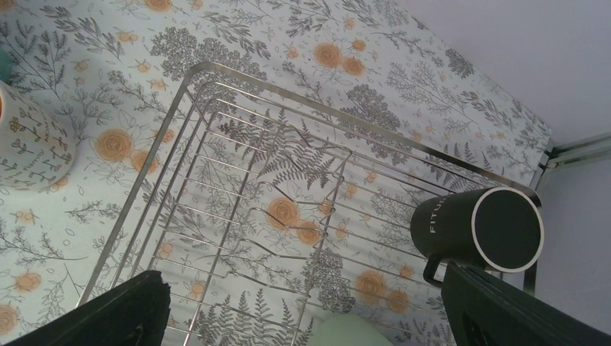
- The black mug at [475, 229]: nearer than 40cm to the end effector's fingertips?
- Yes
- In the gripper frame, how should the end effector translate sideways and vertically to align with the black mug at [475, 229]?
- 15.2cm to the right, 9.7cm down
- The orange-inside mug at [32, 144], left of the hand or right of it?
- Left
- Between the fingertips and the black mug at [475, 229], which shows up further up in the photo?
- The black mug at [475, 229]
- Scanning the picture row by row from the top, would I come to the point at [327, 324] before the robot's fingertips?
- No
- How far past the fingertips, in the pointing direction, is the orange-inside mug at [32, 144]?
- 17.8cm
